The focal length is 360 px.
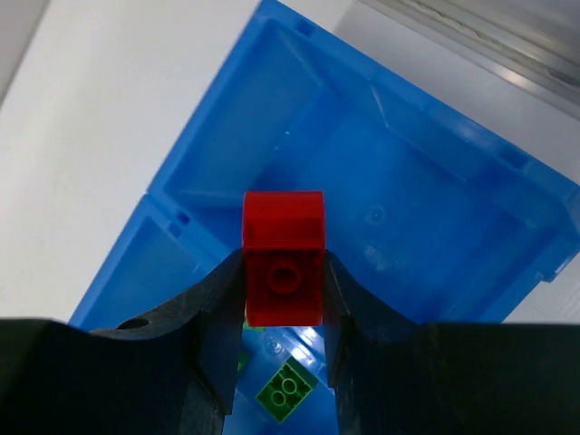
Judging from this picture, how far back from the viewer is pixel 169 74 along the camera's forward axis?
1.234 ft

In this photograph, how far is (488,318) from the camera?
0.225 meters

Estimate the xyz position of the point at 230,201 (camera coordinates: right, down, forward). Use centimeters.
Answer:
(-5.9, -1.2, 31.0)

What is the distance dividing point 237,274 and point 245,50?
0.159m

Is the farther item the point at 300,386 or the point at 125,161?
the point at 125,161

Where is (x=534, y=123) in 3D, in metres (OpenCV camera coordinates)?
(0.178, -0.069, 0.265)

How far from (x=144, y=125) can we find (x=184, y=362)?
1.227 feet

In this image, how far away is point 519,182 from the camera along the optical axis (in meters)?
0.180

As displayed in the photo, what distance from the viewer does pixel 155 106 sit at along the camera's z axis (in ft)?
1.254

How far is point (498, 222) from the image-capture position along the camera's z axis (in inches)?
10.58

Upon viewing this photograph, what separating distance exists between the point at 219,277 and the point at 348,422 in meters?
0.055

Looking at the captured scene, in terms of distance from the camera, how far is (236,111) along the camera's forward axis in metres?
0.250

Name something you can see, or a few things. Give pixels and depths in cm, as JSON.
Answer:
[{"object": "red brick", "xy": [284, 227], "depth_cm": 13.6}, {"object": "blue bin", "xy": [435, 209], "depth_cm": 28.5}]

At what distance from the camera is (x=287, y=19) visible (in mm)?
211

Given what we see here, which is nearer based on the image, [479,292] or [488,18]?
[479,292]

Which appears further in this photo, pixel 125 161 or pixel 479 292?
pixel 125 161

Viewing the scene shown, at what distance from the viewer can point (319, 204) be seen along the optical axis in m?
0.139

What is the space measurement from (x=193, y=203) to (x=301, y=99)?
5.21 inches
